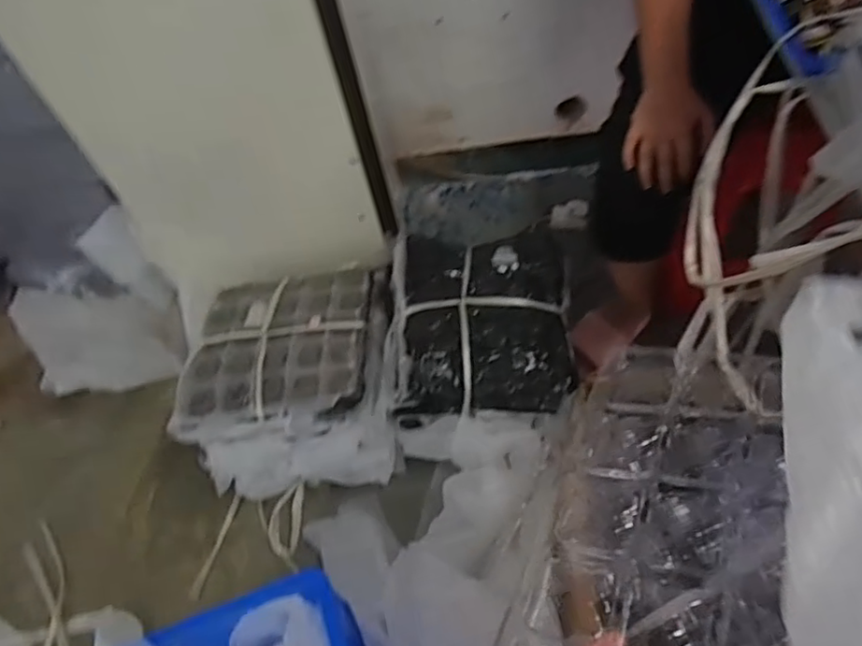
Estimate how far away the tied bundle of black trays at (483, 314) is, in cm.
111.2
